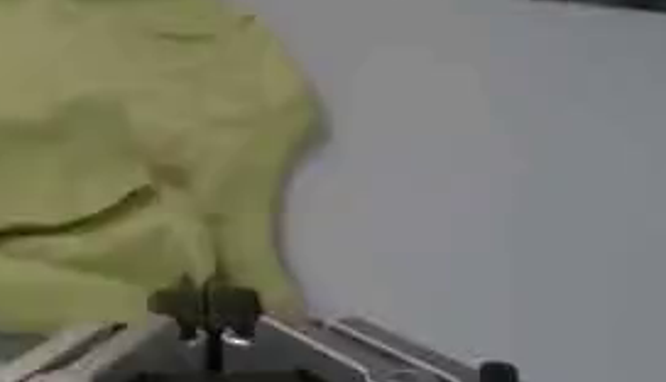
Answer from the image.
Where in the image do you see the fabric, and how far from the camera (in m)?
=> column 130, row 241, 0.28 m
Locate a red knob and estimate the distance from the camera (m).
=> I don't see any red knob in this image.
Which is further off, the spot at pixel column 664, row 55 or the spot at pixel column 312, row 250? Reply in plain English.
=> From the camera's viewpoint, the farther of the spot at pixel column 664, row 55 and the spot at pixel column 312, row 250 is the spot at pixel column 664, row 55.
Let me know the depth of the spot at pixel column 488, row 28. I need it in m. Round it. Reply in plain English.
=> The camera sees the spot at pixel column 488, row 28 at a depth of 0.50 m.
